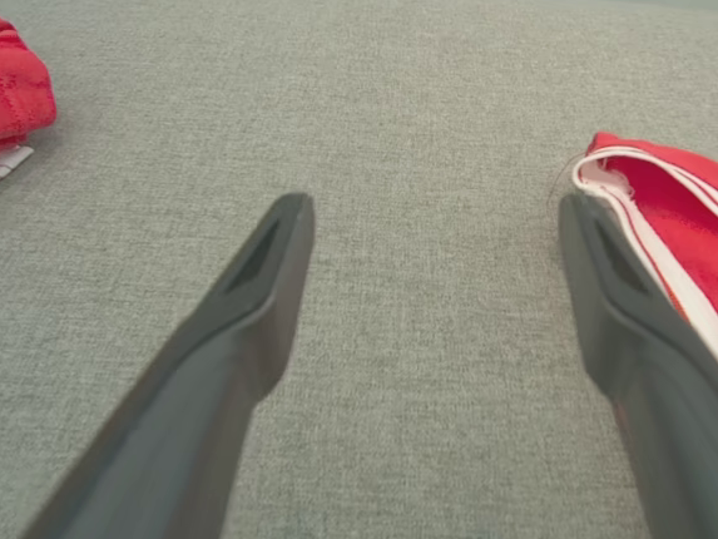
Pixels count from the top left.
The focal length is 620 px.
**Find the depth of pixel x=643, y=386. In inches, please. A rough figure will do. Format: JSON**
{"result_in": 3}

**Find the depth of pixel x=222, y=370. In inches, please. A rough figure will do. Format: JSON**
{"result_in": 3}

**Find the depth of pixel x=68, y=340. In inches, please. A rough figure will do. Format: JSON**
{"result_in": 8}

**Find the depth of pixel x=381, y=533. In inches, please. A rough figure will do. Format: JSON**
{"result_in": 7}

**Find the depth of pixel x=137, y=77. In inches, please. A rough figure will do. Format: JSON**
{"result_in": 12}

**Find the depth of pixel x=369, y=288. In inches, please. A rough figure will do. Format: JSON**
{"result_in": 8}

